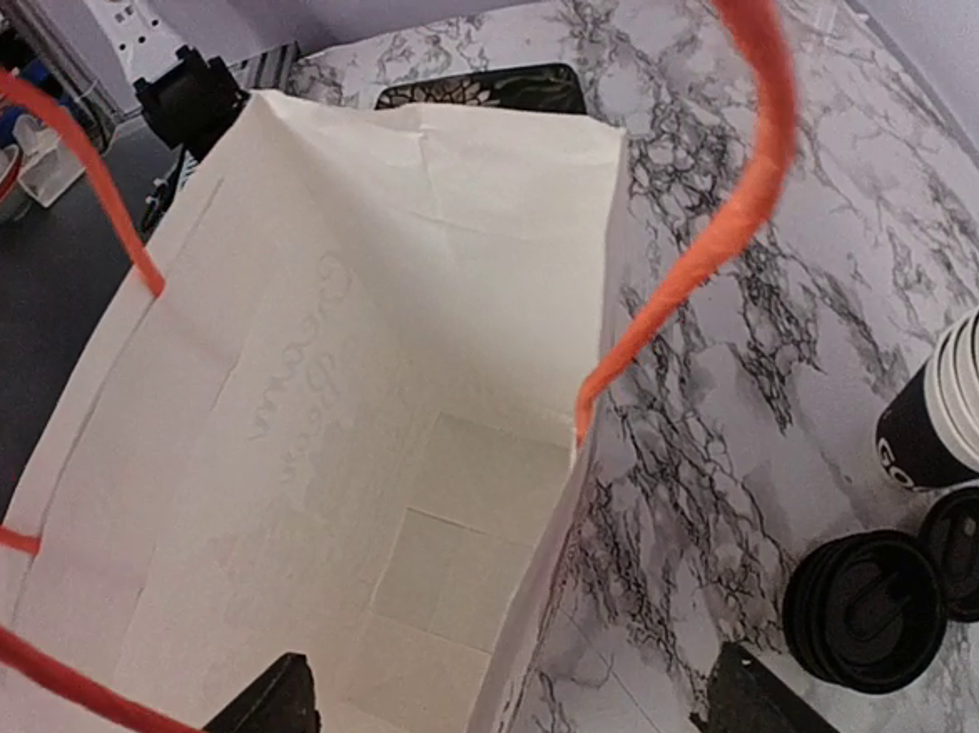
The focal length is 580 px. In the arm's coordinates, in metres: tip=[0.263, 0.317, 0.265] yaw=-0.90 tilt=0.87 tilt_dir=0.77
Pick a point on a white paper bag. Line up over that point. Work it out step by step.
White paper bag: at (303, 451)
Spot straight below the gripper: (560, 648)
Offset right in the image ≈ -0.092 m
Offset up in the image ≈ 0.080 m
Image right, in the arm's axes = (cos(yaw), sin(yaw)) = (cos(-0.90), sin(-0.90)) = (0.622, -0.783)
Image up, in the arm's axes = (-sin(yaw), cos(yaw)) = (0.783, 0.622)
Move = offset right × image right + offset up × image up = -0.092 × (0.622, -0.783) + 0.080 × (0.783, 0.622) = (0.005, 0.122) m
New position = tip + move = (0.263, 0.317) + (0.005, 0.122) = (0.268, 0.439) m
Length of the move = √(0.005² + 0.122²) = 0.122 m
Lined up to begin with (within 0.02 m)? 0.122 ≥ 0.02, so no
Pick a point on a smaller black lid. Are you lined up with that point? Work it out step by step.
Smaller black lid: at (971, 533)
Spot straight below the gripper: (560, 648)
Offset right in the image ≈ 0.292 m
Offset up in the image ≈ 0.039 m
Image right, in the arm's axes = (cos(yaw), sin(yaw)) = (cos(-0.90), sin(-0.90)) = (0.622, -0.783)
Image up, in the arm's axes = (-sin(yaw), cos(yaw)) = (0.783, 0.622)
Move = offset right × image right + offset up × image up = 0.292 × (0.622, -0.783) + 0.039 × (0.783, 0.622) = (0.212, -0.204) m
New position = tip + move = (0.263, 0.317) + (0.212, -0.204) = (0.475, 0.113) m
Length of the move = √(0.212² + (-0.204)²) = 0.294 m
Lined up (within 0.02 m)? 0.294 ≥ 0.02, so no
